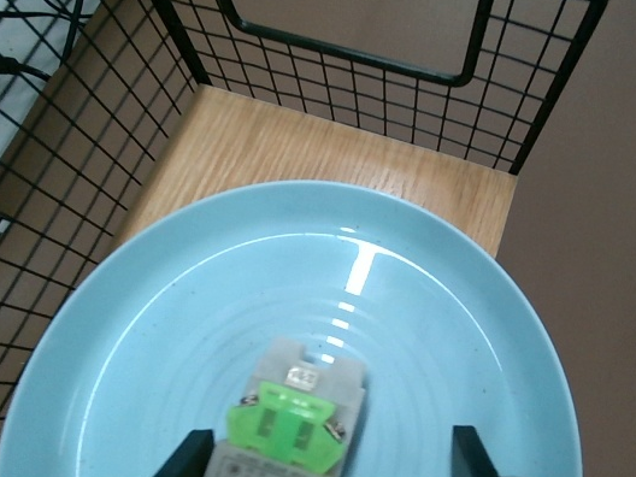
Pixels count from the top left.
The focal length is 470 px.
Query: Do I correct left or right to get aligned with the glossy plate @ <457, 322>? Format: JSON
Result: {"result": "right"}
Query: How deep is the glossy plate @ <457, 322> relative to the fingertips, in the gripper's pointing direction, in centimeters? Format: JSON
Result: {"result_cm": 1.5}
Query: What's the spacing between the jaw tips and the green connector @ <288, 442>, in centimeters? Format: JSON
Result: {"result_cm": 2.7}
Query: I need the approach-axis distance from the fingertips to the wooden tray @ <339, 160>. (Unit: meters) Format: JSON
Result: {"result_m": 0.049}
